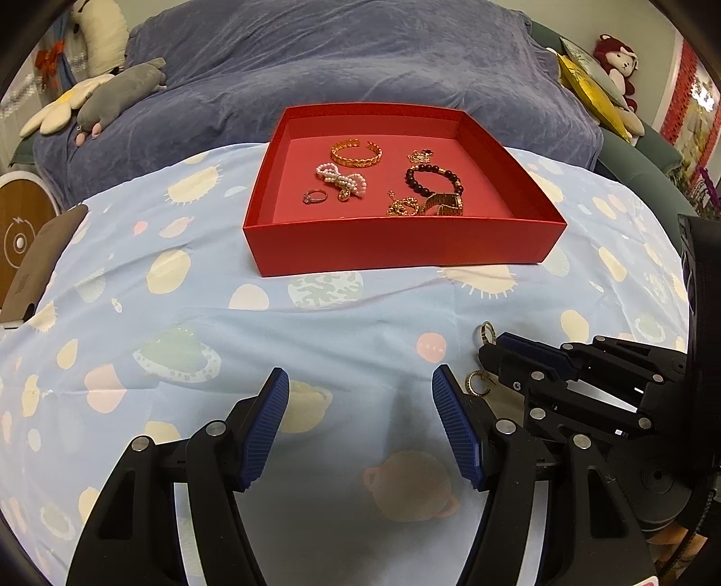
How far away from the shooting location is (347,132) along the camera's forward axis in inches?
12.52

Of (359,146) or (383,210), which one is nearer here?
(383,210)

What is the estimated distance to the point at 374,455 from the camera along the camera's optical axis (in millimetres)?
132

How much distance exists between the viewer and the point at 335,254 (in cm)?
18.2

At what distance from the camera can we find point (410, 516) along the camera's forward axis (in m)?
0.11

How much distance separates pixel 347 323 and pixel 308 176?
0.582 feet

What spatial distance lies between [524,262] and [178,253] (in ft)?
0.98

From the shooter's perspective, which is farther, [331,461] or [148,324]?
[148,324]

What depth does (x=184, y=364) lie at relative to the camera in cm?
14.6

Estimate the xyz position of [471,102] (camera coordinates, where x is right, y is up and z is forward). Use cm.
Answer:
(32.5, 59.7, 62.5)

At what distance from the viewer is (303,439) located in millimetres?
135

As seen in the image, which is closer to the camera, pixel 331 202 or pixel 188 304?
pixel 188 304

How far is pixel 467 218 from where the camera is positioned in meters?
0.17

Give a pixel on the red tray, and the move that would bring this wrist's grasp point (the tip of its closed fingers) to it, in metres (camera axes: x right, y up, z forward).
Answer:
[406, 253], offset (0.031, 0.069, 0.058)

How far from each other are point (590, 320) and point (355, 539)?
246mm

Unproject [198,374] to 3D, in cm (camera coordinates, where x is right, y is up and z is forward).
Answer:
(-10.0, -4.3, 14.5)

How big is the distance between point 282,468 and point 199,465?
0.267ft

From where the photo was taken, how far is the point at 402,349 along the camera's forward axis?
0.17 m
